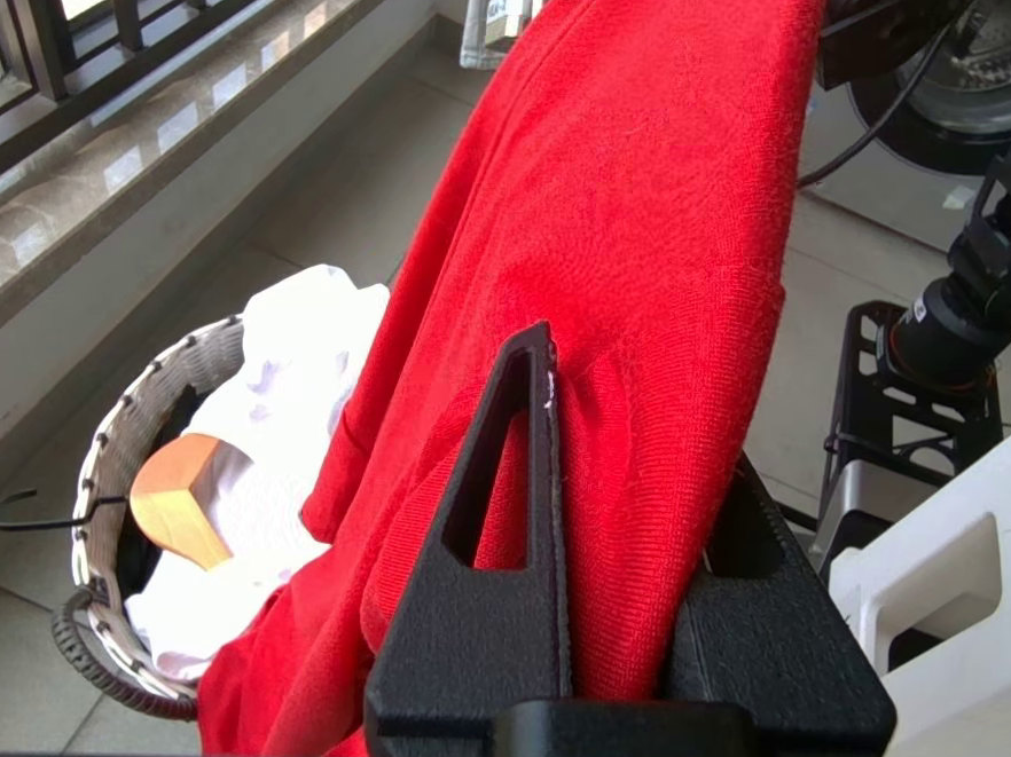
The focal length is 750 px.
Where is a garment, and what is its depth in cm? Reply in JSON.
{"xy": [311, 318], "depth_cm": 70.5}
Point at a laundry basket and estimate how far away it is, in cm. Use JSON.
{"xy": [198, 361], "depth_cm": 70.1}
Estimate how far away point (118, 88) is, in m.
0.90
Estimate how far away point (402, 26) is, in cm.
147.4
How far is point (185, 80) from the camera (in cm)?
99.4
